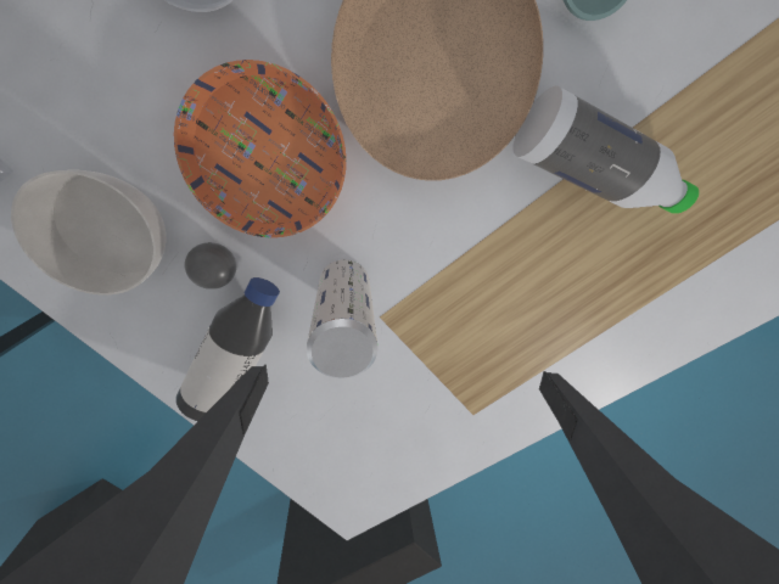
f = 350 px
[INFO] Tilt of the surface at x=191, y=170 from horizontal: 75°
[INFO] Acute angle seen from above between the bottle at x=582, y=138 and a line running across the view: 23°
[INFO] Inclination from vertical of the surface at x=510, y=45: 69°
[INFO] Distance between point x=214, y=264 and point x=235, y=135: 114 mm
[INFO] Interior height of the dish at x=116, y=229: 33 mm
